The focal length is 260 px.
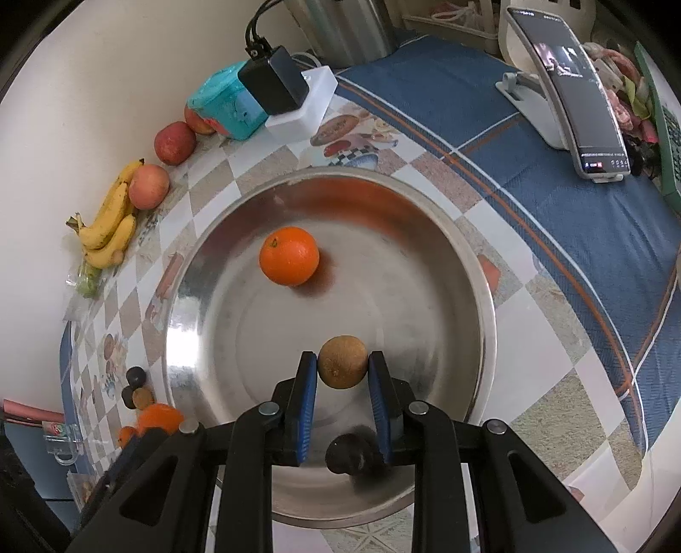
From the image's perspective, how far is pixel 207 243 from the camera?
19.2cm

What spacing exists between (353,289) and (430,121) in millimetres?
165

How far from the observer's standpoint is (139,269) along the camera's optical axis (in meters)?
0.284

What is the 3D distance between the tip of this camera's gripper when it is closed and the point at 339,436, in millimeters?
46

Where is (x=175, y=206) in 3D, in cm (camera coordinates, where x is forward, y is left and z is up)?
(28.6, 21.9, 11.6)

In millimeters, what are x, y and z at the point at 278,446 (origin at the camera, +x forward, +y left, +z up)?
(66, 18, -46)

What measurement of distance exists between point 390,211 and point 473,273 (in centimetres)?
6.5

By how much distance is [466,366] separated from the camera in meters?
0.113

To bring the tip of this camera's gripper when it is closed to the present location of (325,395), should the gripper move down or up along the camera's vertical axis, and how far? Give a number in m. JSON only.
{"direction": "down", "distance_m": 0.029}

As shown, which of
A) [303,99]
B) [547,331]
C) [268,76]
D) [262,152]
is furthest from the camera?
[262,152]

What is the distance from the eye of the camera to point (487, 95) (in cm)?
17.2

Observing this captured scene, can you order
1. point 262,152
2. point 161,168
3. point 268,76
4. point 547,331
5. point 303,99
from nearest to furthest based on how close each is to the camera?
point 547,331
point 268,76
point 303,99
point 262,152
point 161,168

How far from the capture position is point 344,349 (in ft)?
0.401

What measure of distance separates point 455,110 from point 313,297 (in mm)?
212

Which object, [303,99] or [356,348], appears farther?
[303,99]

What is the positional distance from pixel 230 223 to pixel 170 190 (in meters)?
0.231

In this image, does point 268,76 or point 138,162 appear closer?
point 268,76

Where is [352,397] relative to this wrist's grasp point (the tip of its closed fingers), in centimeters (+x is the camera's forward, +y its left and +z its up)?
(2.2, -0.7, -2.8)

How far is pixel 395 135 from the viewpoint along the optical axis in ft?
0.629

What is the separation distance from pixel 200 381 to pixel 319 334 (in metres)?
0.112

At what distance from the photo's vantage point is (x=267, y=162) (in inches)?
9.41

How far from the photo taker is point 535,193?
13.8 cm

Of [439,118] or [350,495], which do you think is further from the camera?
[439,118]

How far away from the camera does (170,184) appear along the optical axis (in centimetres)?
32.0

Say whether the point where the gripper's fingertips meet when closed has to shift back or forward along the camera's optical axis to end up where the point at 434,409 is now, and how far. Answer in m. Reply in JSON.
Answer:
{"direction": "back", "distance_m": 0.054}

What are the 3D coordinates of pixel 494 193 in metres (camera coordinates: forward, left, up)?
(0.149, -0.108, 0.069)

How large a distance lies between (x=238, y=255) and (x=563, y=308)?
24.1 centimetres
